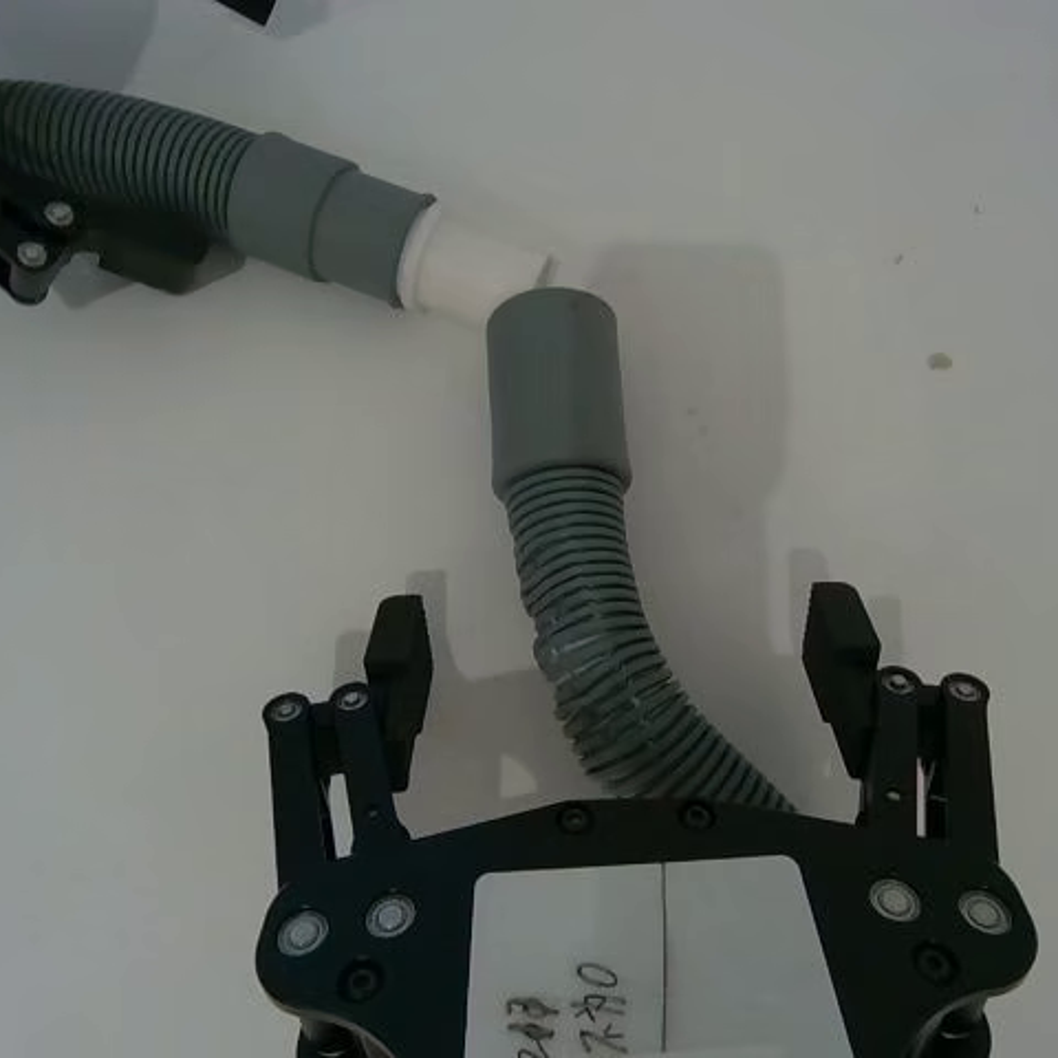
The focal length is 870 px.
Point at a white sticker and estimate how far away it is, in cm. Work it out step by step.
Position in the image: (660, 959)
Endpoints: (472, 957), (823, 957)
Size in pixels = 823 - 472 = 351 px
Physical size ≈ 4.0 cm
Distance from the camera = focal length × physical size / size in pixels = 870 × 4.0 / 351 = 9.9 cm
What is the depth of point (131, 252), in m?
0.167
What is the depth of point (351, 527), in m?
0.161
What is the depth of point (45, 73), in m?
0.191
